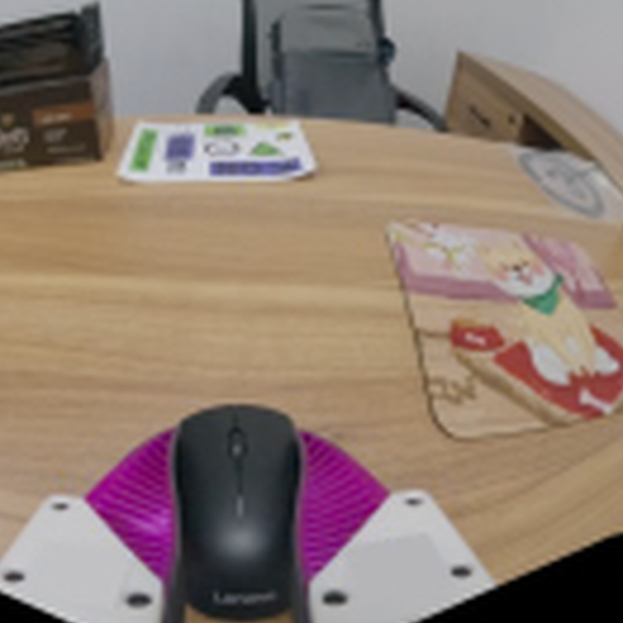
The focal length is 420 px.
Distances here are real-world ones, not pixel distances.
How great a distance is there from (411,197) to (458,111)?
3.382ft

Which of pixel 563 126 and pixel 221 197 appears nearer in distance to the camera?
pixel 221 197

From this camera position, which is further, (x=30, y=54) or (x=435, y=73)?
(x=435, y=73)

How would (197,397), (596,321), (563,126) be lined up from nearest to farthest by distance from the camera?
1. (197,397)
2. (596,321)
3. (563,126)

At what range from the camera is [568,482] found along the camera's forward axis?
221mm

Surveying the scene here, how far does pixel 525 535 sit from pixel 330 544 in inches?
7.33

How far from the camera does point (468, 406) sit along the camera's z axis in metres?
0.251

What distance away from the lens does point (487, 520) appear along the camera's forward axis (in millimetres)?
203

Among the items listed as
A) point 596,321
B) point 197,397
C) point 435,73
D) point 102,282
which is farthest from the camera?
point 435,73

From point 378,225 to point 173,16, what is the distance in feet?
4.562

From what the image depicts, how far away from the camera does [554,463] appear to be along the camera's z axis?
23.0 cm

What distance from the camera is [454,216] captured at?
0.395m

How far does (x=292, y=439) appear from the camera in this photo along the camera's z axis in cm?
14.1

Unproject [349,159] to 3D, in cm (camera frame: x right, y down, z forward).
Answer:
(4.6, -16.6, 43.9)

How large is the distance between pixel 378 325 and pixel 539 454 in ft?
0.489

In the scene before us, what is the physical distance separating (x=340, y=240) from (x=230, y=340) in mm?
136

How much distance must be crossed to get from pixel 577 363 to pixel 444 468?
162 millimetres

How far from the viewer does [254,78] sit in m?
1.029

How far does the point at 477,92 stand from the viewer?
3.499 ft

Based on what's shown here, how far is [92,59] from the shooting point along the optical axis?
0.311 m

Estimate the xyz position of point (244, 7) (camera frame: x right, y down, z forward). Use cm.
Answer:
(-14.9, -82.7, 90.6)

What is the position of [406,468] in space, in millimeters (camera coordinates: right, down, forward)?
(56, 89, 221)

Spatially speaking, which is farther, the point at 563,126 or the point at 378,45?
the point at 378,45
